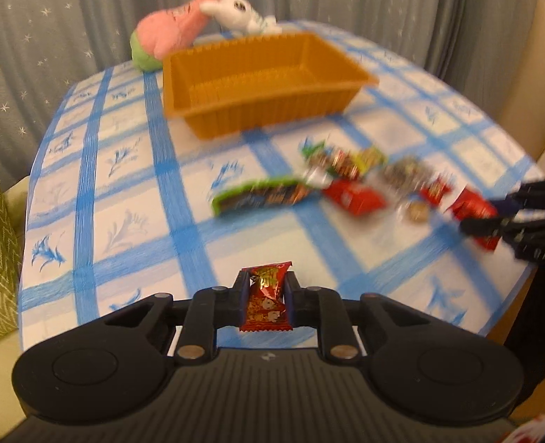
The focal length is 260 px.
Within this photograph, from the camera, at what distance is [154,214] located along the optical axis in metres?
0.25

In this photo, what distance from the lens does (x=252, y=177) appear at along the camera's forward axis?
0.28 metres

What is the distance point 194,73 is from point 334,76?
0.23 metres

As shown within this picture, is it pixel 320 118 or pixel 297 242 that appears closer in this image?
pixel 297 242

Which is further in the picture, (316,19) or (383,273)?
(316,19)

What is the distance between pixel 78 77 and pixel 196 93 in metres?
0.52

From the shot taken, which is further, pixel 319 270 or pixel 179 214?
pixel 179 214

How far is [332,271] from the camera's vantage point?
21.3 cm

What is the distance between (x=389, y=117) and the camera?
0.34 metres

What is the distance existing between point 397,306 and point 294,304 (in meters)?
0.04

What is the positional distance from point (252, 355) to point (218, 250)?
0.17 m

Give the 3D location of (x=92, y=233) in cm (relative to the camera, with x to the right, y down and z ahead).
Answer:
(-19.4, 1.5, 23.4)

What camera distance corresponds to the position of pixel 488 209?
180 mm

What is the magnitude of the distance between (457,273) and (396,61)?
506mm

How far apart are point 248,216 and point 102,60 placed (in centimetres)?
72.2

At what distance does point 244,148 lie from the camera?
301 mm

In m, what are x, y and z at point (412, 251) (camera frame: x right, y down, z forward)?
(0.131, 0.028, 0.219)

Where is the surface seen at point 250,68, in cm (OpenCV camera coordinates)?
(-3.8, -26.5, 39.9)

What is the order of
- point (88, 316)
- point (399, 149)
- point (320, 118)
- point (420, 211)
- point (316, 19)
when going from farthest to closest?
point (316, 19) → point (320, 118) → point (399, 149) → point (420, 211) → point (88, 316)

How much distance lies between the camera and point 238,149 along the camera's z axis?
30.0cm

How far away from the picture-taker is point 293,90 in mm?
266

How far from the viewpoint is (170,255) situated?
0.22 metres

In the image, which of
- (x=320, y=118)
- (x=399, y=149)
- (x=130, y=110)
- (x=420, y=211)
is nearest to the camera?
(x=420, y=211)
